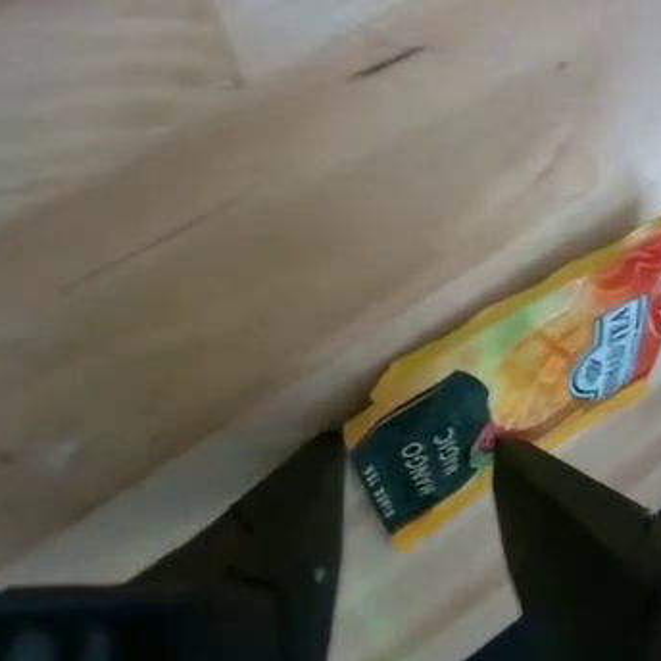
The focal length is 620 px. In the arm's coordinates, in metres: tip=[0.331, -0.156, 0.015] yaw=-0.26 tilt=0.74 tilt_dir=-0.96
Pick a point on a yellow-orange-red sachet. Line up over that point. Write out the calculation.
Yellow-orange-red sachet: at (535, 369)
Spot straight below the gripper: (409, 445)
Gap right in the image ≈ 0.026 m
Gap up in the image ≈ 0.006 m
Image right, in the arm's axes = (cos(yaw), sin(yaw)) = (cos(-0.26), sin(-0.26)) = (0.966, -0.257)
Image up, in the arm's axes = (-sin(yaw), cos(yaw)) = (0.257, 0.966)
Move = gap right × image right + gap up × image up = 0.026 × (0.966, -0.257) + 0.006 × (0.257, 0.966) = (0.027, -0.001) m
Goal = tip + move = (0.331, -0.156) + (0.027, -0.001) = (0.358, -0.157) m
Distance to move = √(0.027² + (-0.001)²) = 0.027 m
Lined up already (within 0.02 m)? 0.027 ≥ 0.02, so no
